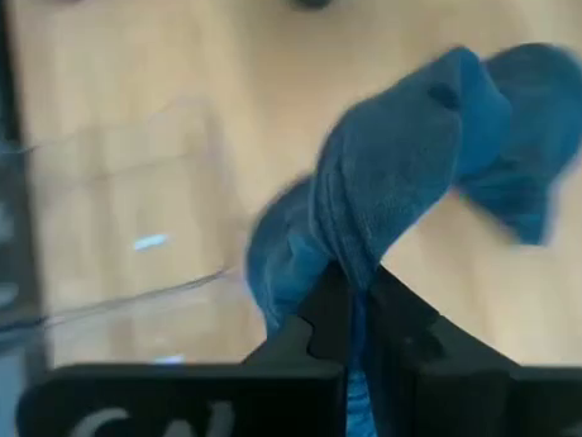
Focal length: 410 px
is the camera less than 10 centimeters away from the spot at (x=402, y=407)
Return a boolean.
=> true
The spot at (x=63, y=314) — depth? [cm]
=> Close to 47 centimeters.
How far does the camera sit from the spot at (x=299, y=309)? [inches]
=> Roughly 3 inches from the viewpoint.
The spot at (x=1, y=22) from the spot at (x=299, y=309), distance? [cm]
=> Roughly 66 centimeters.
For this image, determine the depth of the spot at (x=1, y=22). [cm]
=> Estimated at 55 centimeters.
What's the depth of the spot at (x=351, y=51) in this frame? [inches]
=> Maybe 19 inches.
